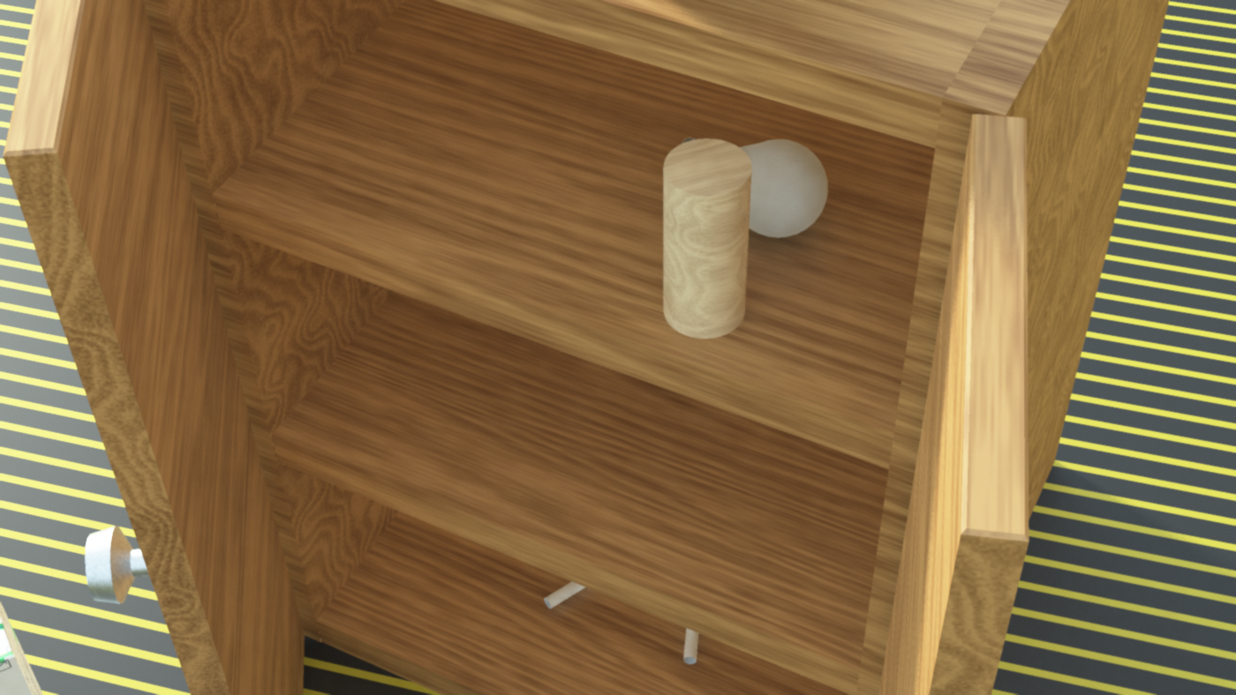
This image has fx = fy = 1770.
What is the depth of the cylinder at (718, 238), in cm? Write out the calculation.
True size ≈ 2.7 cm
Edges: (664, 238), (748, 238)
Apparent size = 748 − 664 = 84 px
Distance from the camera = focal length × true size / apparent size = 1770 × 2.7 / 84 = 56.9 cm
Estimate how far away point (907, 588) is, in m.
0.549
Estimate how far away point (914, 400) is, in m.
0.552
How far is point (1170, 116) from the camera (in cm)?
112.9
